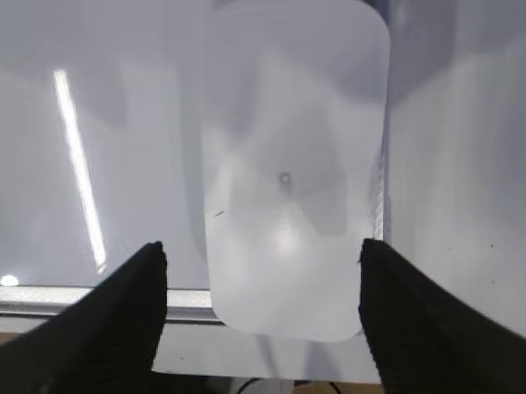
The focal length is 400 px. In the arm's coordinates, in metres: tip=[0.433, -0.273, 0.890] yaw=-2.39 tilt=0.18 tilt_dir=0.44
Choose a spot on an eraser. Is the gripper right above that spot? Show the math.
Eraser: pixel (292, 164)
Going straight down, the gripper lands at: (271, 227)
Error right in the picture ≈ 0.007 m
Error up in the picture ≈ 0.024 m
Picture right, in the arm's axes = (cos(yaw), sin(yaw)) = (cos(-2.39), sin(-2.39)) = (-0.731, -0.683)
Picture up, in the arm's axes = (-sin(yaw), cos(yaw)) = (0.683, -0.731)
Move = error right · picture right + error up · picture up = 0.007 · (-0.731, -0.683) + 0.024 · (0.683, -0.731) = (0.011, -0.022) m
Goal = tip + move = (0.433, -0.273) + (0.011, -0.022) = (0.444, -0.295) m
Distance to move = √(0.011² + (-0.022)²) = 0.025 m
Lined up (within 0.02 m)? 0.025 ≥ 0.02, so no
